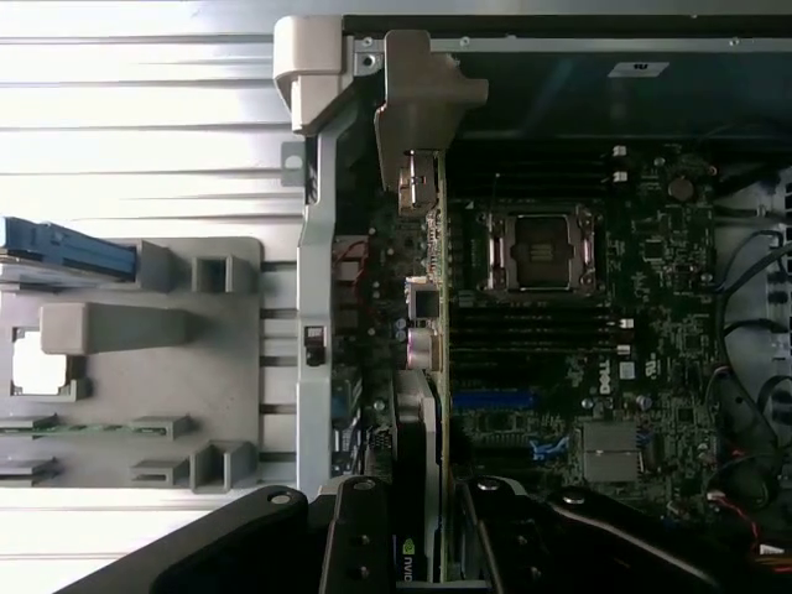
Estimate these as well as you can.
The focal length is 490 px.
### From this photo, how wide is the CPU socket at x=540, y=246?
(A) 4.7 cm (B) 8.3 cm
(B) 8.3 cm

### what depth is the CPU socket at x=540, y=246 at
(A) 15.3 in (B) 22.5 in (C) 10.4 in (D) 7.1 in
(A) 15.3 in

